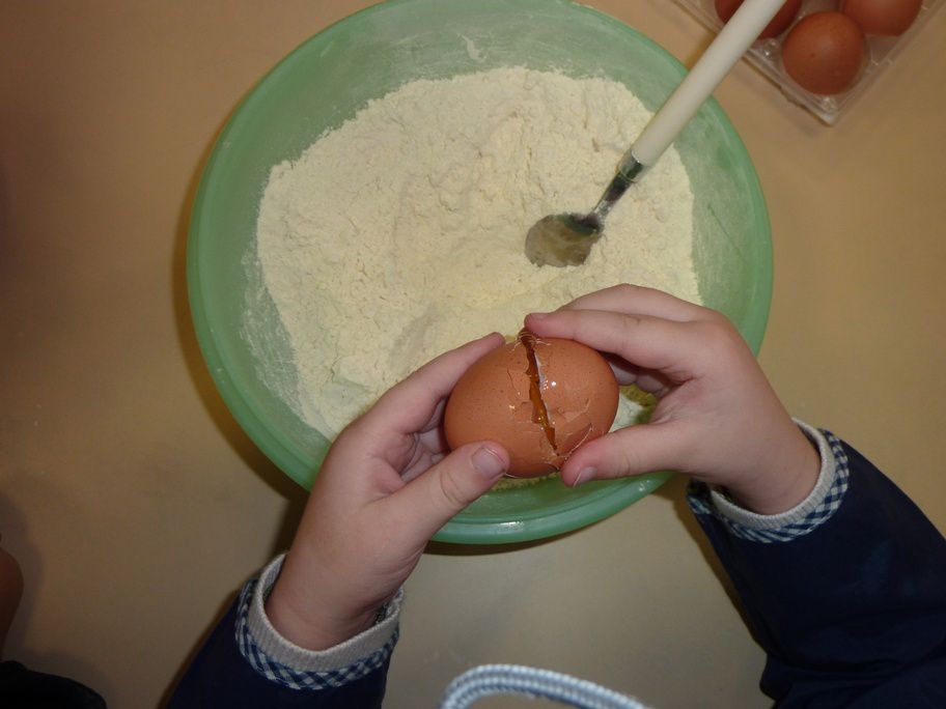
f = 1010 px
How wide is the cracked brown egg at x=533, y=402 from the gripper's point of view?
Answer:
1.9 inches
I need the actual distance from the blue checkered cuff at x=305, y=660 to the cracked brown egg at x=533, y=402, not the on-screen one.
Answer:
4.8 inches
1.2 inches wide hole, the blue checkered cuff at x=305, y=660 pass or not
Yes or no?
Answer:
no
